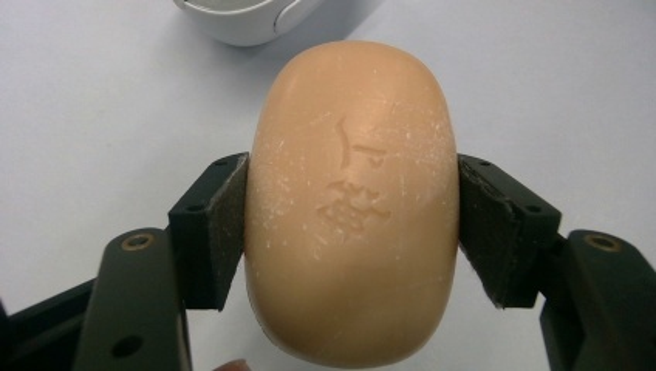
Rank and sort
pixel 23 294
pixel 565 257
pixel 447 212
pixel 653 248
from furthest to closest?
pixel 653 248, pixel 23 294, pixel 447 212, pixel 565 257

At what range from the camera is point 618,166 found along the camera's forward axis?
8.08 inches

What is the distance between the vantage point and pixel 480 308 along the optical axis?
0.182 m

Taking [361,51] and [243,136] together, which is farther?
[243,136]

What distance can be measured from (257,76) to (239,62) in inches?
0.61

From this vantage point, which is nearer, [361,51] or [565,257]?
[565,257]

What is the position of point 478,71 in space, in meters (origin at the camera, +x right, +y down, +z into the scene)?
(0.098, -0.073, 0.214)

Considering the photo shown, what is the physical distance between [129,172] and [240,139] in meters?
0.065

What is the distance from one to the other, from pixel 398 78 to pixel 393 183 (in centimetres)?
3.2

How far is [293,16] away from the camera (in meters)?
0.172

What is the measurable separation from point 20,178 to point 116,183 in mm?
52

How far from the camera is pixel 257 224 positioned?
88 mm

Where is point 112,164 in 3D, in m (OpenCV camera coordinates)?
(-0.122, -0.012, 0.190)

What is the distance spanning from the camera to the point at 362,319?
0.080 m

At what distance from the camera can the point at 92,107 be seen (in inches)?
7.80

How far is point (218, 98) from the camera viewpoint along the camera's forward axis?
20.2 cm

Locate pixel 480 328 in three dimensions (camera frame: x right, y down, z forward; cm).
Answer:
(8.3, 7.8, 17.9)

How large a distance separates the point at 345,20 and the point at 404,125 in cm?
16.0

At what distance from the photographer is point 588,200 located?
200mm

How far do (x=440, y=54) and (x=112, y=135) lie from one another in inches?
8.15

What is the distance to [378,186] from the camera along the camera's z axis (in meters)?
0.081

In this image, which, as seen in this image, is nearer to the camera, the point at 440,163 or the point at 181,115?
the point at 440,163

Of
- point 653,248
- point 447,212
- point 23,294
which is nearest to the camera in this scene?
point 447,212
